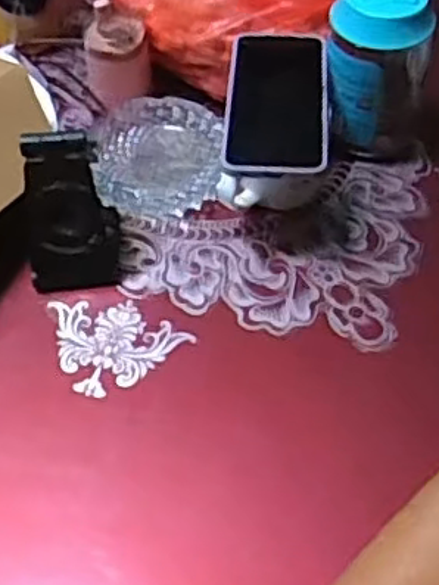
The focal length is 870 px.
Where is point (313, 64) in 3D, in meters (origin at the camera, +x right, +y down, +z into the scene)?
(0.075, -0.182, 0.677)

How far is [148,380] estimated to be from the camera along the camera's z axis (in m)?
0.618

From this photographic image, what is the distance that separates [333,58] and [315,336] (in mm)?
234

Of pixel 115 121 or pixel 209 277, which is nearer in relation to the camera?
pixel 209 277

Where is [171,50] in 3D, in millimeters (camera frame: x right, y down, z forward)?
(-43, -216, 759)

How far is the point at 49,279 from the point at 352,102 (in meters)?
0.282

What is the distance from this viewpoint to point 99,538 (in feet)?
1.829

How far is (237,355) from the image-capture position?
63.2 cm

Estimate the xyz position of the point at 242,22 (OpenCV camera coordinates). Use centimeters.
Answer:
(2.0, -23.3, 73.2)

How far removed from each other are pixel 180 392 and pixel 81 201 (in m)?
0.155

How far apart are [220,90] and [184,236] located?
6.26 inches

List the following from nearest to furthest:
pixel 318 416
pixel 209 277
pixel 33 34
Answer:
pixel 318 416
pixel 209 277
pixel 33 34

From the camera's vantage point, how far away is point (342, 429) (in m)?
0.599

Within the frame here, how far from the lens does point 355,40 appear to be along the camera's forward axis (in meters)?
0.655

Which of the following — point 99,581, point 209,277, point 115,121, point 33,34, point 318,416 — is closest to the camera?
point 99,581

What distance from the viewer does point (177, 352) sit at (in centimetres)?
63.4

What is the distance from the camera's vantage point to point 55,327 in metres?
0.651

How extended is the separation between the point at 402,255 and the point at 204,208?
167 mm

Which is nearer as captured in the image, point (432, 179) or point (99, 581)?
point (99, 581)

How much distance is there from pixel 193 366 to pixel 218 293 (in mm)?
66

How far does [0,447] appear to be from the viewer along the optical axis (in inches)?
23.07

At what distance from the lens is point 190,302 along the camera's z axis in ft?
2.168
